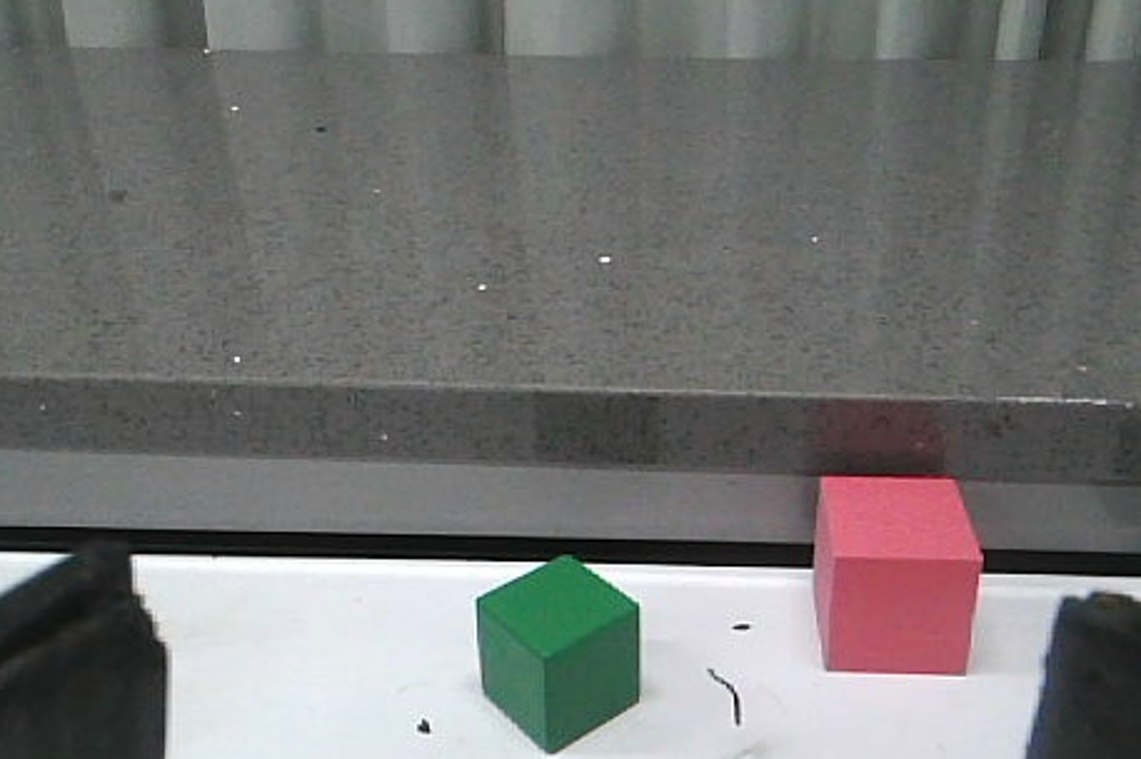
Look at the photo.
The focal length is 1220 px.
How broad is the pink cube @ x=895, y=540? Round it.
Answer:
7 cm
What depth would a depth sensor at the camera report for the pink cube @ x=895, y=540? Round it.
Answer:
50 cm
